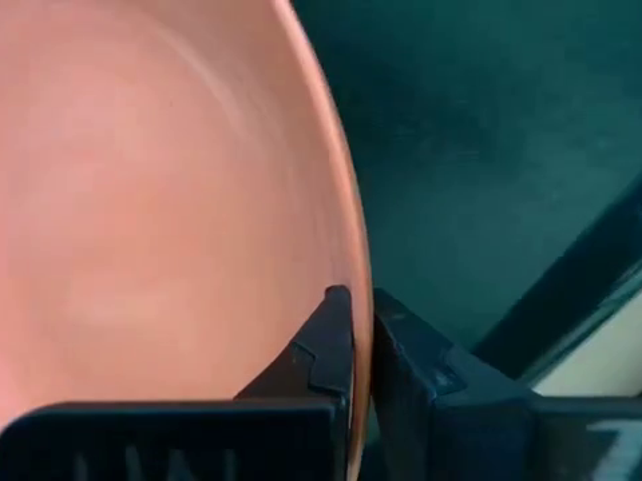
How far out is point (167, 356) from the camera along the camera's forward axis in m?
0.145

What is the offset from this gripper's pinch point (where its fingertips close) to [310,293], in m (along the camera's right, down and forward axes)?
(-0.015, -0.005, 0.007)

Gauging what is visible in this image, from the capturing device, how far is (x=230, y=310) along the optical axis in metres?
0.134

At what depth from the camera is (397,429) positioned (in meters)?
0.075

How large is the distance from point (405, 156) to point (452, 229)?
0.037 m

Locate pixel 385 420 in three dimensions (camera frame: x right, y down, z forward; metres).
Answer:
(0.013, 0.035, 0.083)

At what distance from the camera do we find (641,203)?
169 millimetres

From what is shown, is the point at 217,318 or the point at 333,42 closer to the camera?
the point at 217,318

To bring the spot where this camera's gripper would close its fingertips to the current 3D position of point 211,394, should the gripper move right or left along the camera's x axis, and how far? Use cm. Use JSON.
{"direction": "left", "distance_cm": 4.7}

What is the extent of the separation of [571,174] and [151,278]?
16.2 centimetres

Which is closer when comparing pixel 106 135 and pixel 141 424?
pixel 141 424

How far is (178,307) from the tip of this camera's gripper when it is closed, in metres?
0.069

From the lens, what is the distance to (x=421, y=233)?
0.610 ft

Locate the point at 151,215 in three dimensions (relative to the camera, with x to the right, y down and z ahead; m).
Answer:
(-0.055, -0.008, 0.141)

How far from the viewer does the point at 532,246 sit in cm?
18.2

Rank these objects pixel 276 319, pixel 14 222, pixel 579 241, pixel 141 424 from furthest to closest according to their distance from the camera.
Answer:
1. pixel 579 241
2. pixel 14 222
3. pixel 276 319
4. pixel 141 424

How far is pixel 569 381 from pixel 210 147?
0.186 metres

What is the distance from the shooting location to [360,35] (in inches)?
6.29

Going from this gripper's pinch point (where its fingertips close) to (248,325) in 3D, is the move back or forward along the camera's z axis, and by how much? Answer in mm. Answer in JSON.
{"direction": "forward", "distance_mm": 22}

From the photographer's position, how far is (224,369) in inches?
5.35

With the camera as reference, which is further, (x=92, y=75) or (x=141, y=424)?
(x=92, y=75)

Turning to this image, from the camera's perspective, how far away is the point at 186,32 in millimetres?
117

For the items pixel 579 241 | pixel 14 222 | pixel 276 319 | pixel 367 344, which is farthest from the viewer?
pixel 579 241

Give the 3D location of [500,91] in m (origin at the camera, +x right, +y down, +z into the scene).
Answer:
(0.068, -0.056, 0.161)

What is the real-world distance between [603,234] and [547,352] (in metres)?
0.060

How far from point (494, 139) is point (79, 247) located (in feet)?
0.517
